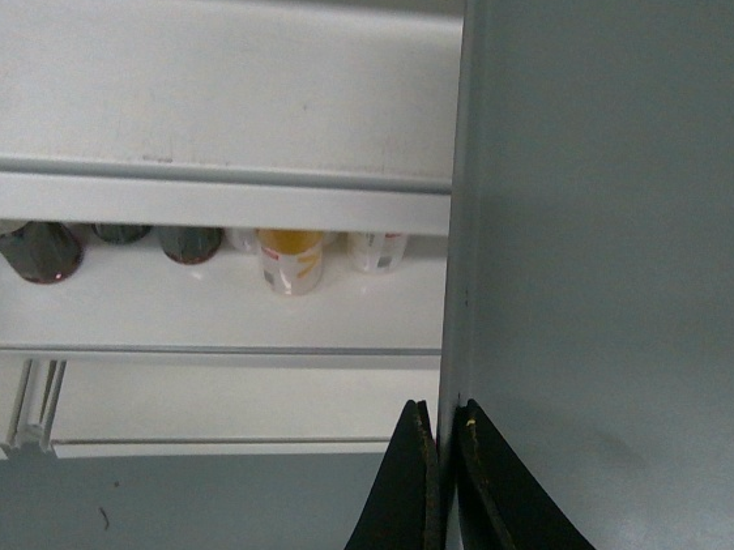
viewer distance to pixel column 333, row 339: 58.2 centimetres.
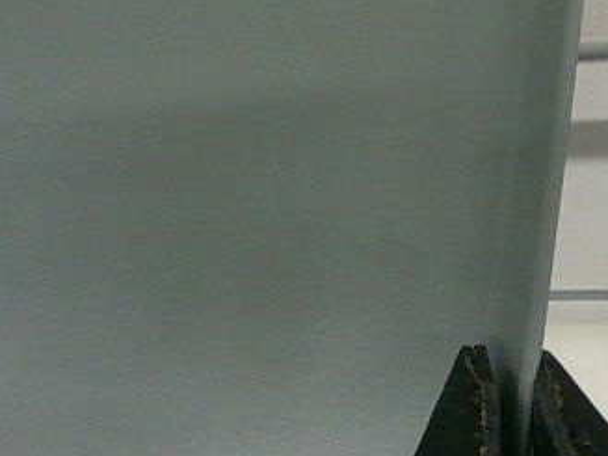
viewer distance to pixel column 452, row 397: 8.6 centimetres.
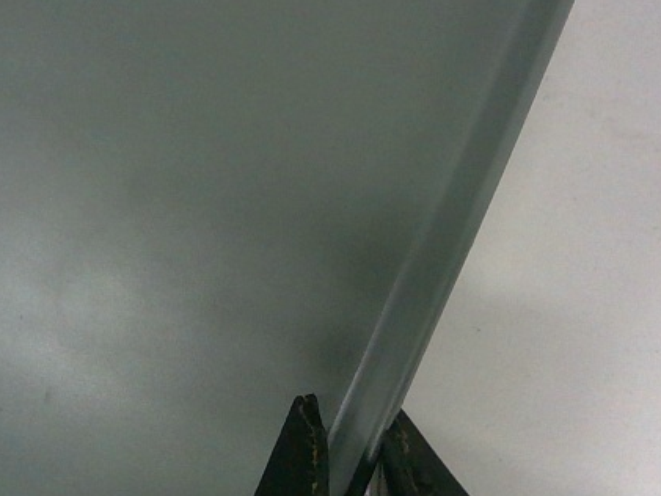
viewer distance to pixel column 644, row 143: 20.0 centimetres.
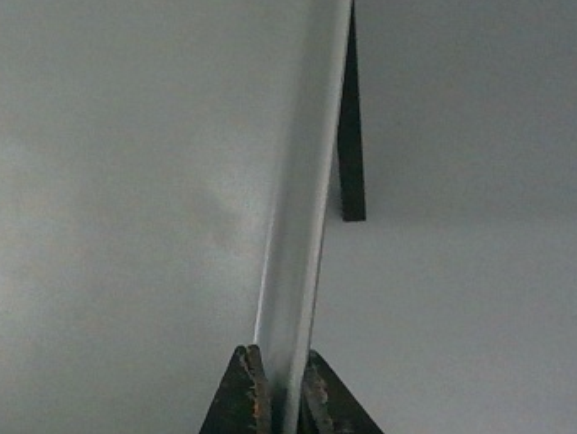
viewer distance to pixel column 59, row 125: 12.1 centimetres.
